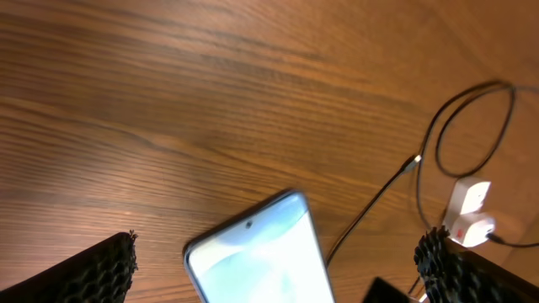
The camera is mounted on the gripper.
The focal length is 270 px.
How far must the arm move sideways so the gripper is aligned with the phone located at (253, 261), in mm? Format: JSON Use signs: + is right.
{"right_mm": -20}
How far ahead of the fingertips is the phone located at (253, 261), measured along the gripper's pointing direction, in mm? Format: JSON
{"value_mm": 178}
